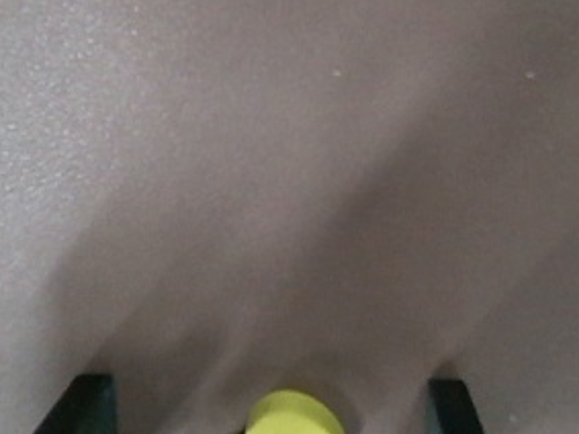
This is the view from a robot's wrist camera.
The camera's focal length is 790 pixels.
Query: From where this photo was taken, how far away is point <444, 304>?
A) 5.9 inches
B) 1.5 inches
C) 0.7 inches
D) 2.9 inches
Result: A
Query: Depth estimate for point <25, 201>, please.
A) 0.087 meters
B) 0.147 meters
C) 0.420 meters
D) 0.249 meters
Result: B
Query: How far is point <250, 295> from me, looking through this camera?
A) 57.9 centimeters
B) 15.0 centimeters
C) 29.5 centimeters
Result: B
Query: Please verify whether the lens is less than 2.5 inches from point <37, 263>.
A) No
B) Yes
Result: A
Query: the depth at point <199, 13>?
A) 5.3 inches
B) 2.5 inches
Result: A
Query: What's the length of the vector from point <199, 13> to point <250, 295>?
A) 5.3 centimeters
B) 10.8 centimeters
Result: A
